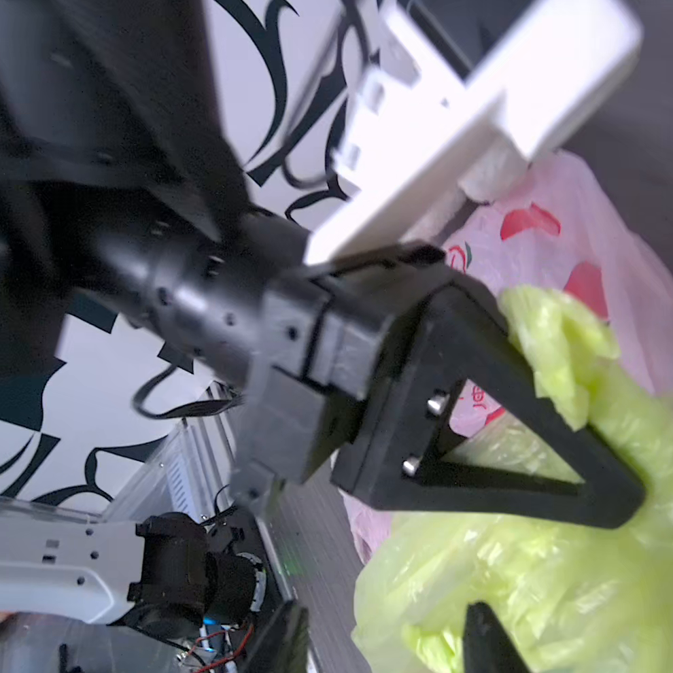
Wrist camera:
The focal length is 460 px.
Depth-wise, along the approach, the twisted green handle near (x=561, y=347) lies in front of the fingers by 3.8 centimetres.
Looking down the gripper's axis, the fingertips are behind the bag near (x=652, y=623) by 2.2 centimetres.
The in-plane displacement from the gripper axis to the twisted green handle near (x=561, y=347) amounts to 3.8 centimetres to the right and 4.2 centimetres up.
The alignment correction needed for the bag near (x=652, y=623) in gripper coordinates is 7.0 centimetres to the right and 3.0 centimetres down.
